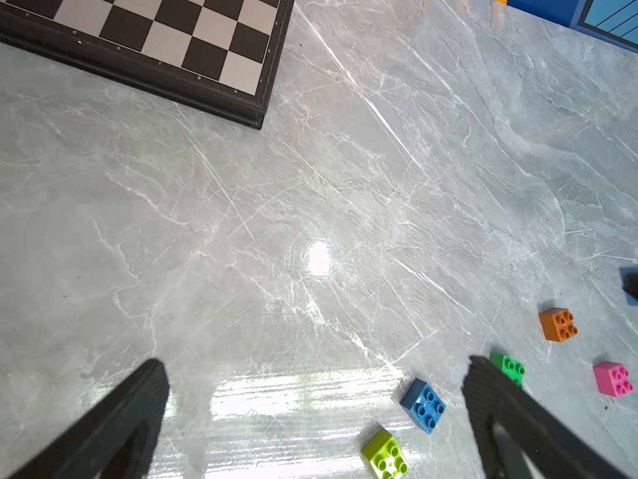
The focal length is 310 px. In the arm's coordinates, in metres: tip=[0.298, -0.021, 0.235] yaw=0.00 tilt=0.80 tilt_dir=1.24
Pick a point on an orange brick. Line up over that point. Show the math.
Orange brick: pixel (558, 327)
Where the gripper would land: (242, 320)
Gap right in the picture: about 0.394 m
Gap up in the picture: about -0.018 m
Picture right, in the arm's axes = (cos(yaw), sin(yaw)) = (cos(0.00), sin(0.00)) = (1.000, 0.000)
Picture up, in the arm's axes = (-sin(yaw), cos(yaw)) = (0.000, 1.000)
Move = gap right * picture right + gap up * picture up = 0.394 * (1.000, 0.000) + (-0.018) * (0.000, 1.000) = (0.394, -0.018) m
Target = tip + move = (0.298, -0.021) + (0.394, -0.018) = (0.692, -0.039) m
Length of the move = sqrt(0.394^2 + (-0.018)^2) = 0.394 m
Already lined up (within 0.02 m)? 0.394 >= 0.02, so no
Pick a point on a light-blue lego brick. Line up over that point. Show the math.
Light-blue lego brick: pixel (422, 405)
Where the gripper would land: (242, 320)
Gap right in the picture: about 0.180 m
Gap up in the picture: about -0.079 m
Picture right, in the arm's axes = (cos(yaw), sin(yaw)) = (cos(0.00), sin(0.00)) = (1.000, 0.000)
Picture up, in the arm's axes = (-sin(yaw), cos(yaw)) = (0.000, 1.000)
Move = gap right * picture right + gap up * picture up = 0.180 * (1.000, 0.000) + (-0.079) * (0.000, 1.000) = (0.180, -0.079) m
Target = tip + move = (0.298, -0.021) + (0.180, -0.079) = (0.478, -0.100) m
Length of the move = sqrt(0.180^2 + (-0.079)^2) = 0.197 m
Already lined up (within 0.02 m)? 0.197 >= 0.02, so no
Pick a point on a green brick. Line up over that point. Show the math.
Green brick: pixel (385, 457)
Where the gripper would land: (242, 320)
Gap right in the picture: about 0.136 m
Gap up in the picture: about -0.116 m
Picture right, in the arm's axes = (cos(yaw), sin(yaw)) = (cos(0.00), sin(0.00)) = (1.000, 0.000)
Picture up, in the arm's axes = (-sin(yaw), cos(yaw)) = (0.000, 1.000)
Move = gap right * picture right + gap up * picture up = 0.136 * (1.000, 0.000) + (-0.116) * (0.000, 1.000) = (0.136, -0.116) m
Target = tip + move = (0.298, -0.021) + (0.136, -0.116) = (0.434, -0.137) m
Length of the move = sqrt(0.136^2 + (-0.116)^2) = 0.179 m
Already lined up (within 0.02 m)? 0.179 >= 0.02, so no
